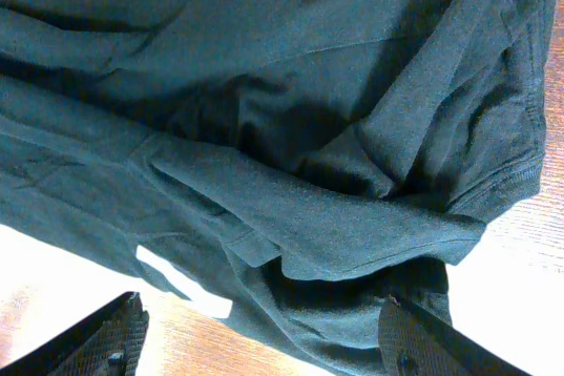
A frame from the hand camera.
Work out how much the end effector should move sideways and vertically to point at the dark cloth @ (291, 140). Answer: 0.016 meters right; 0.014 meters up.
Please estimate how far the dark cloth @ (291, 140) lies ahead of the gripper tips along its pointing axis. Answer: 0.118 meters.
